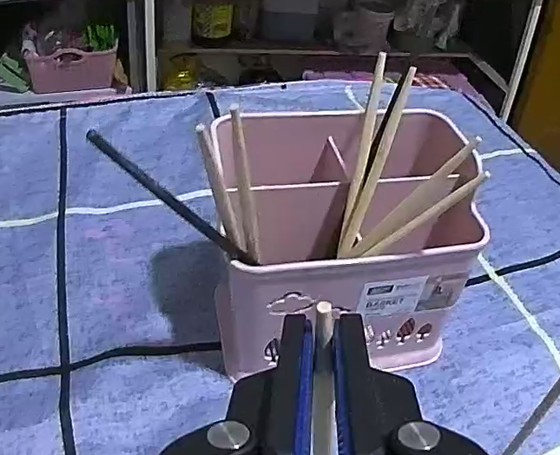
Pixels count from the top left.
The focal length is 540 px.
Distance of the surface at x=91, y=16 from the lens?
~43.4 inches

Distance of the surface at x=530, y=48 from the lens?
~56.5 inches

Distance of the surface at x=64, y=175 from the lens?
~18.4 inches

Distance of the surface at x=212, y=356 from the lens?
~13.5 inches

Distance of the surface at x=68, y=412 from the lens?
~11.6 inches

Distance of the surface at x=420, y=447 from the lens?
~3.0 inches

